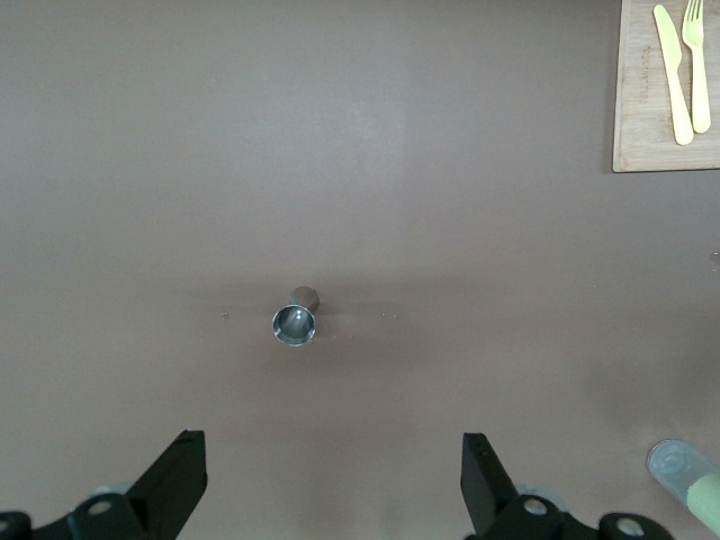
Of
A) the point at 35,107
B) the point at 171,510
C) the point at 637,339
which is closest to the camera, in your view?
the point at 171,510

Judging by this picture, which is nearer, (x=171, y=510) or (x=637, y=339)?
(x=171, y=510)

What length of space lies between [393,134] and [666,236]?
0.406 meters

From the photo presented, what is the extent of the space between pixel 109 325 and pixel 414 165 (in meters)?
0.464

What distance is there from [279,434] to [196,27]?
0.550m

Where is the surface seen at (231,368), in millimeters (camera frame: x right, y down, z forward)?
(-186, 131, 610)

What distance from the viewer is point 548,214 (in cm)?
58.8

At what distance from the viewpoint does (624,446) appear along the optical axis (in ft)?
2.171

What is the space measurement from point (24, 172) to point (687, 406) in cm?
98.3

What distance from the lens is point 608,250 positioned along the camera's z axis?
60.1 cm

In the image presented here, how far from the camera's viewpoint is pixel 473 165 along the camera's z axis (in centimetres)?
57.1

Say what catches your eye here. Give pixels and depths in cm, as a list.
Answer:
- green bottle (691, 479): 59.7 cm
- small metal jigger (296, 323): 51.4 cm
- wooden cutting board (646, 136): 55.6 cm

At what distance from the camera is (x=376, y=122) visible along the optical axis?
1.821 feet

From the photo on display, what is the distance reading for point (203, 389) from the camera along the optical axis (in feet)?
2.015

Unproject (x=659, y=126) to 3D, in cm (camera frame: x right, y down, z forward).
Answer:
(38.0, -19.0, 55.4)

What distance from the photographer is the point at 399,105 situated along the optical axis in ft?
1.812

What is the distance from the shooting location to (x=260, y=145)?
1.819 ft

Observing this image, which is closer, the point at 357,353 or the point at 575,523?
the point at 575,523
